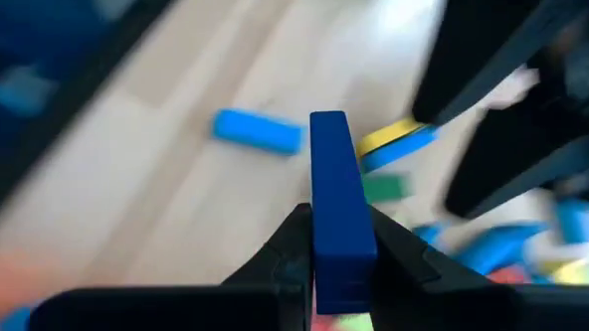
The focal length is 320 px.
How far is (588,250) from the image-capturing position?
0.359 meters

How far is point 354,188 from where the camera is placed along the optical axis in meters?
0.090

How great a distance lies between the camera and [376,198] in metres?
0.291

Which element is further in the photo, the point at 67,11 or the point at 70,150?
the point at 67,11

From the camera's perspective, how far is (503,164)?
123 mm

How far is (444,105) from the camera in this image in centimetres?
9.5

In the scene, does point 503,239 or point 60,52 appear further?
point 503,239

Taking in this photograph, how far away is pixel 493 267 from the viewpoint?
294 millimetres

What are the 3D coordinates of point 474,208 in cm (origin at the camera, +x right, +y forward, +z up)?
(6.3, 11.2, -1.5)

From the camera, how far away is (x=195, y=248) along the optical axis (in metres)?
0.255

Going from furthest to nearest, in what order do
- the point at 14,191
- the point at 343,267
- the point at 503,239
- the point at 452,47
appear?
the point at 503,239
the point at 14,191
the point at 452,47
the point at 343,267

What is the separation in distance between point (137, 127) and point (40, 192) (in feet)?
0.272

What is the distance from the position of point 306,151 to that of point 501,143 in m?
0.185

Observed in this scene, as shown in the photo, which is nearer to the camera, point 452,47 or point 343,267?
point 343,267

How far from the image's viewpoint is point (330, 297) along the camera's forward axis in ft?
0.259

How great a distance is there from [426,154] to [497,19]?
251 mm

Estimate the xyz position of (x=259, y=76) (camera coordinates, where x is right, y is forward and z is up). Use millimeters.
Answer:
(-34, 310, 86)

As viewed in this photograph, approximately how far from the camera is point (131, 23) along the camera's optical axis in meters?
0.287

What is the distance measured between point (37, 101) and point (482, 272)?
40.1cm

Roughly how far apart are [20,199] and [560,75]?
33.1 centimetres

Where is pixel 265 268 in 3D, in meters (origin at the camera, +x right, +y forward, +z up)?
(-0.006, 0.064, -0.020)

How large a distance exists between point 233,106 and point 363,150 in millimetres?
127

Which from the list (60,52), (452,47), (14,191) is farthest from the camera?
(60,52)
